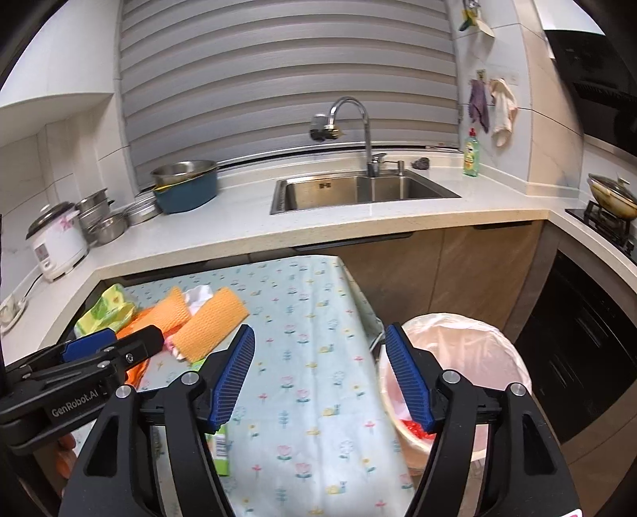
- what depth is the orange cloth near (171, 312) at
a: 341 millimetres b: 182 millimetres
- a
